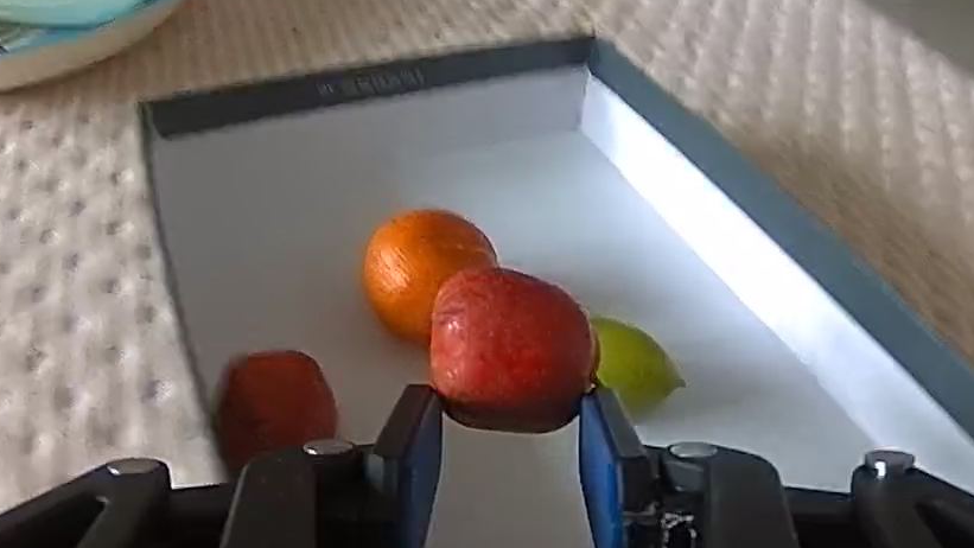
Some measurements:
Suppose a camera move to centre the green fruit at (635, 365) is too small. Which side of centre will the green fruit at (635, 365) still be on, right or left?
right
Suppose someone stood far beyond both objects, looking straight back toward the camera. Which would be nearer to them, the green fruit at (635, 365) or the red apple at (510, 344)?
the green fruit
